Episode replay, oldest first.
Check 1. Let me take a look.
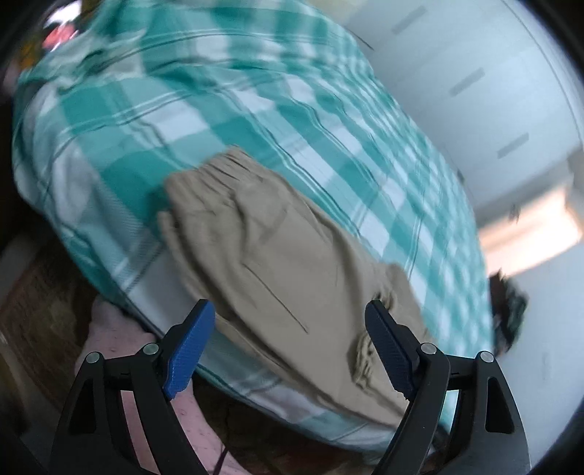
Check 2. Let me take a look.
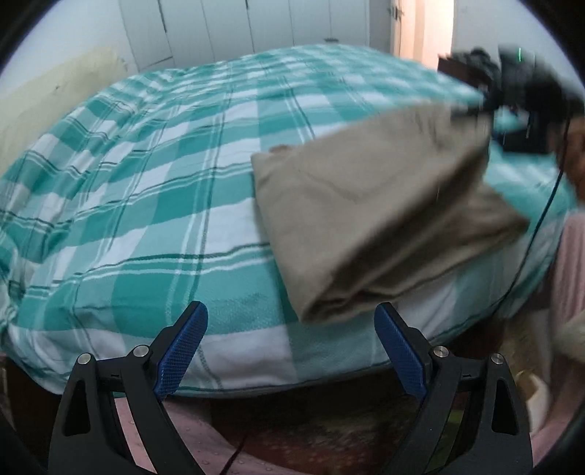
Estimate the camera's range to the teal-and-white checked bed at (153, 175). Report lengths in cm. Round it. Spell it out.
thirty-six centimetres
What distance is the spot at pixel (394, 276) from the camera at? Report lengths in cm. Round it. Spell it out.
sixteen centimetres
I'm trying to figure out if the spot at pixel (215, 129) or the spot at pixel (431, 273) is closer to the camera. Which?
the spot at pixel (431, 273)
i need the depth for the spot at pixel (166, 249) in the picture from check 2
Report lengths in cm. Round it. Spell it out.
twenty-four centimetres
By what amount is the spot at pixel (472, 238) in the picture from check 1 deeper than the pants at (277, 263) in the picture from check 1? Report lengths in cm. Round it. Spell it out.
eighty centimetres
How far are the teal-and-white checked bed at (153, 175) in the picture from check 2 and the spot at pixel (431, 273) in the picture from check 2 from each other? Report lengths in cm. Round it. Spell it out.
forty-five centimetres
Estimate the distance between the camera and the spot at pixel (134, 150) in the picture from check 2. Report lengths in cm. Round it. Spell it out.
forty-three centimetres
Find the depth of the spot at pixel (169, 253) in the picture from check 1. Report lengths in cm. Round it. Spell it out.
nineteen centimetres
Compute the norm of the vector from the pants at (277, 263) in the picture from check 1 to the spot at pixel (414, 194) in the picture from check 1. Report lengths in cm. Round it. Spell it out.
sixty centimetres
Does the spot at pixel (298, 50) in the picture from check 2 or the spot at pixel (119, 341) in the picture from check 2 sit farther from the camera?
the spot at pixel (298, 50) in the picture from check 2
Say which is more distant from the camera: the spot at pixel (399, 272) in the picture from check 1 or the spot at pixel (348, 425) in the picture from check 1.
the spot at pixel (399, 272) in the picture from check 1
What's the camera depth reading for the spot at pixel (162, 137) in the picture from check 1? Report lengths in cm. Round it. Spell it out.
twenty-one centimetres
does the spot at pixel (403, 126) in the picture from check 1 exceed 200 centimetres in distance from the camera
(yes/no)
no
